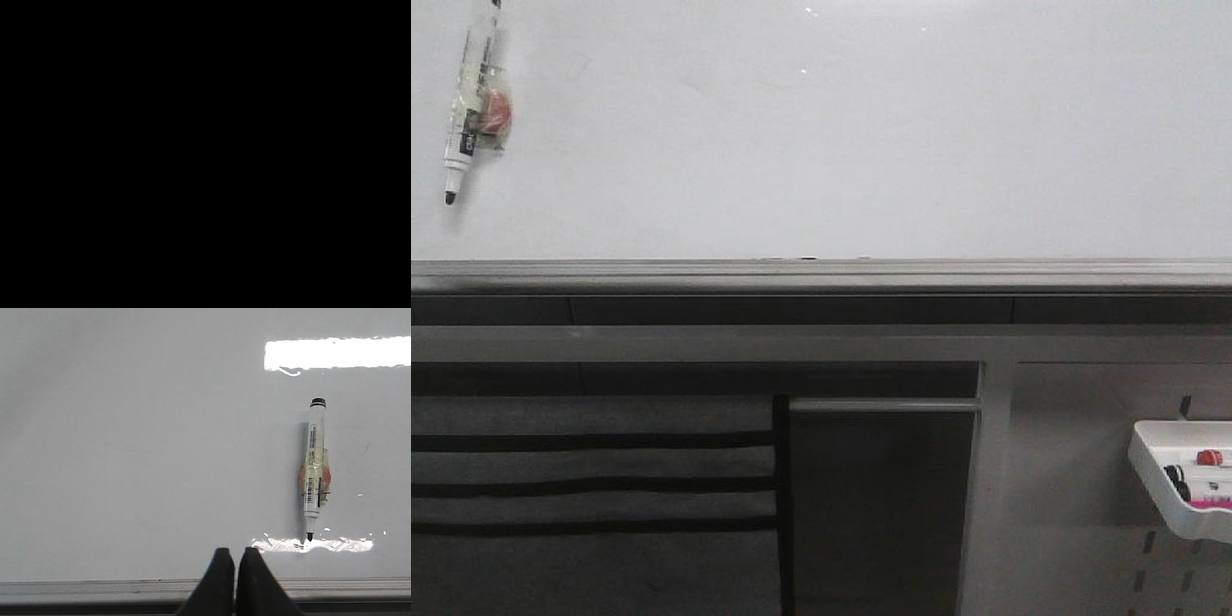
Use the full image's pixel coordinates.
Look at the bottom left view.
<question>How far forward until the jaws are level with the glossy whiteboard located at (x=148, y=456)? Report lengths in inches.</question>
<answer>9.8 in</answer>
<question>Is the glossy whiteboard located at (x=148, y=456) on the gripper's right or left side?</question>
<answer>left</answer>
